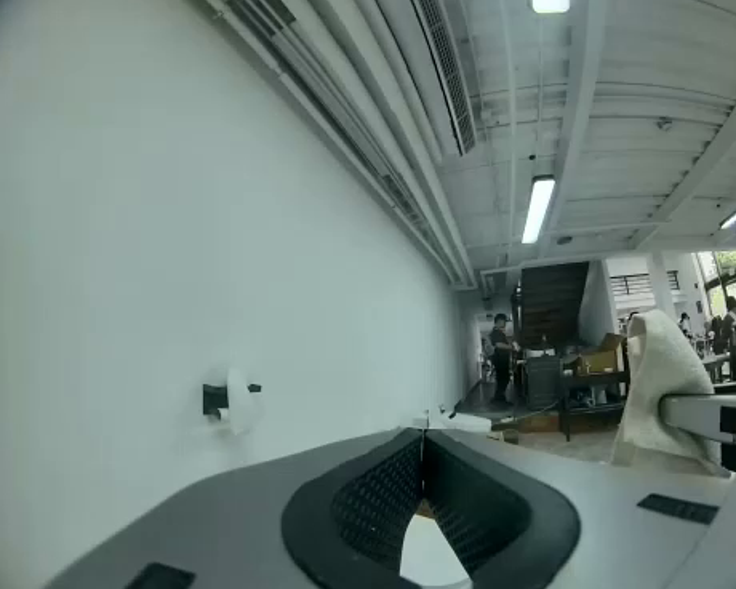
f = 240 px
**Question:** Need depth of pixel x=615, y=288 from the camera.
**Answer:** 284.2 cm

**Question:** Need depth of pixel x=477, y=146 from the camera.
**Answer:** 184.2 cm

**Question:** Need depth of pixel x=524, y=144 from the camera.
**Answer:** 169.1 cm

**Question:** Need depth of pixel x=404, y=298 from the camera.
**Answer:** 238.1 cm

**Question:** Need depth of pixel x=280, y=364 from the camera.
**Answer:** 106.2 cm

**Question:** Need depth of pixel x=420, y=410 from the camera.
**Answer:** 229.7 cm

